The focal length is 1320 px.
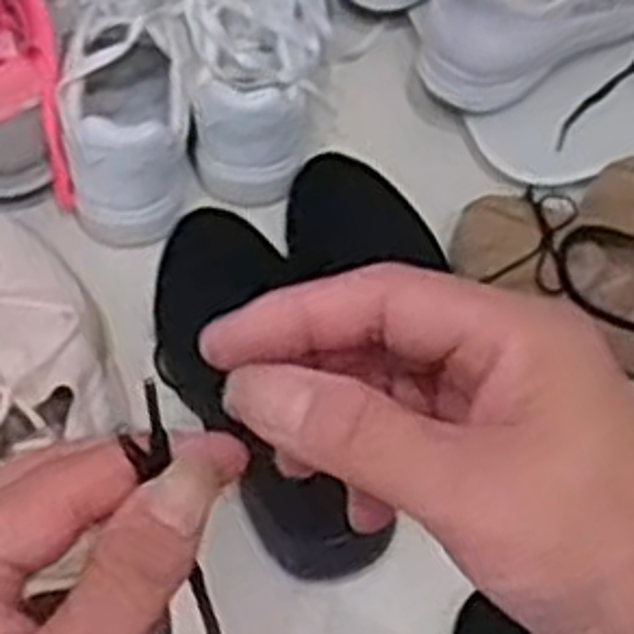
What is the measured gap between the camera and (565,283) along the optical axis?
0.818 metres

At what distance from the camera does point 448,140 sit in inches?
37.78

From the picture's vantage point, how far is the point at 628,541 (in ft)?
0.891

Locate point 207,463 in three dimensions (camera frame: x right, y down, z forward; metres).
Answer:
(-0.025, 0.034, 0.301)

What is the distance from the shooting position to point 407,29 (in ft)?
3.172

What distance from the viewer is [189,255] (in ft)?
2.789

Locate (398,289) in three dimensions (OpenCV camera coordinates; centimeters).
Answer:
(1.9, -0.6, 30.7)

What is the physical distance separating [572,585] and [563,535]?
0.011 meters

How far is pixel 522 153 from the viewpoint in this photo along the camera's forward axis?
908 mm

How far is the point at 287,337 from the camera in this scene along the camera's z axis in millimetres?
311

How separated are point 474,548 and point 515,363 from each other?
0.143ft

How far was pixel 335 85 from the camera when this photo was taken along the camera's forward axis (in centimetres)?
95.6

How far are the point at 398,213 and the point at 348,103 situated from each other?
12.8 cm

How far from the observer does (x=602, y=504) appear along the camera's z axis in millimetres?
275

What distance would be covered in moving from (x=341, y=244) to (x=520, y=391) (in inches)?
22.21

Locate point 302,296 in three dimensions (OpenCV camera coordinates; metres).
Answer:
(-0.003, -0.005, 0.312)
